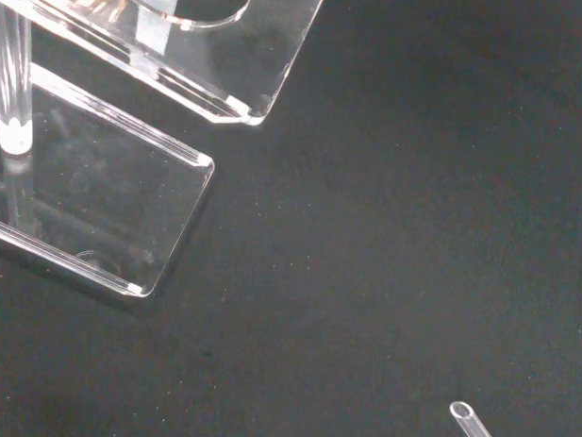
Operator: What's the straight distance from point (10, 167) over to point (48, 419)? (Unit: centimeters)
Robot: approximately 13.2 centimeters
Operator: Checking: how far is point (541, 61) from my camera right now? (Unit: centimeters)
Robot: approximately 51.8 centimeters
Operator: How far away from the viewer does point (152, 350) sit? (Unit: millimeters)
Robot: approximately 301 millimeters
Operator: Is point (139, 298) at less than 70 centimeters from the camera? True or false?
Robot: true
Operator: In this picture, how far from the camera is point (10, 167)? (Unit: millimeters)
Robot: approximately 309 millimeters
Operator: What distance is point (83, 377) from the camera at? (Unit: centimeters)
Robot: approximately 28.5 centimeters
